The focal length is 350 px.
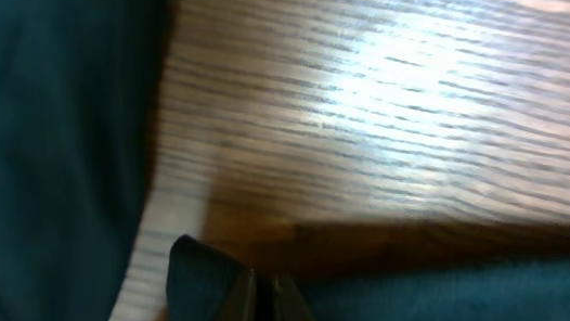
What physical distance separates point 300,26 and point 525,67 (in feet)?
0.251

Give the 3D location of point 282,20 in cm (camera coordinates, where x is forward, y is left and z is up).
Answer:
(11.9, 0.1, 4.7)

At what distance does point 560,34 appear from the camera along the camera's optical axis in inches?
4.68

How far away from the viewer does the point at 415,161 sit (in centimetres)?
13.1

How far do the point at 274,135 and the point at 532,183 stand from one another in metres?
0.096

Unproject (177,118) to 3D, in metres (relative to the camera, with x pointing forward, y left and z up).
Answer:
(0.127, 0.040, 0.015)

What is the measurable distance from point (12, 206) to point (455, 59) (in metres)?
0.164

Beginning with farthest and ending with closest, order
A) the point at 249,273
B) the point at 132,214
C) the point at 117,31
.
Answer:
the point at 132,214, the point at 117,31, the point at 249,273

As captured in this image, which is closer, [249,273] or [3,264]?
[249,273]

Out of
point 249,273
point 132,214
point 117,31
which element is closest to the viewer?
point 249,273

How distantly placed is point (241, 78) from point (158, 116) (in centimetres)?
3.4

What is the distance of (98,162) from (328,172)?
8.3 cm

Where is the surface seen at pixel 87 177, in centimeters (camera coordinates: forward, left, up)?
(12.1, 7.1, -0.6)

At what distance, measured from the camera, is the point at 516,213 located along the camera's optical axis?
0.444 feet

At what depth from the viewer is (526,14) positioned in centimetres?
11.7

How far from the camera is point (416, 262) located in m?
0.141

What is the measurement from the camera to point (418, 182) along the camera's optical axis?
13.3 cm

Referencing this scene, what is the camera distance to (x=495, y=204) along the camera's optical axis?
0.442ft

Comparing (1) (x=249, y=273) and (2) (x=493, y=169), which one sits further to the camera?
(2) (x=493, y=169)

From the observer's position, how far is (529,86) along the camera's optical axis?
12.3cm

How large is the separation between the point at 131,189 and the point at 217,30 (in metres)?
0.065

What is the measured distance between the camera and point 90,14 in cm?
10.8

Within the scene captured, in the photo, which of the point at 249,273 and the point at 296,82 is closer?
the point at 249,273
